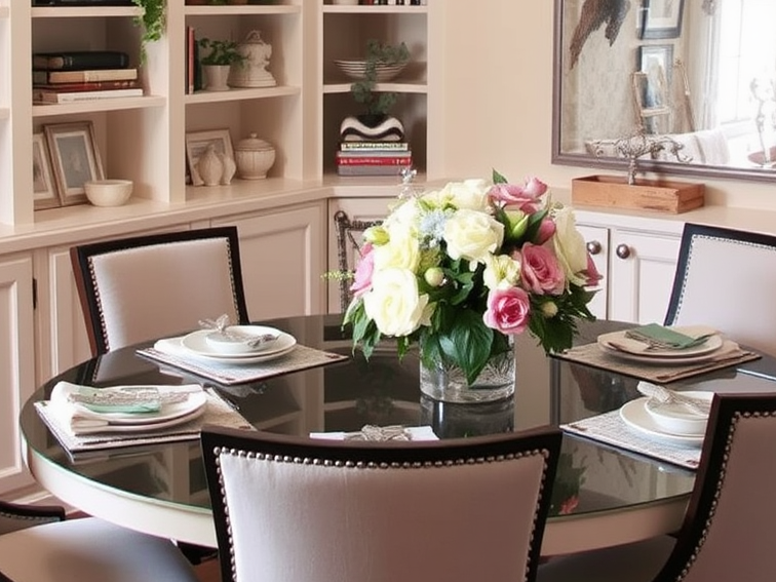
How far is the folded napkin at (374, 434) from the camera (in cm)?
231.4
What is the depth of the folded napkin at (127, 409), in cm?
244.7
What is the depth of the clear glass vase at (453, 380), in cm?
255.3
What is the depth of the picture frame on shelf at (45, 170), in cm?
419.5
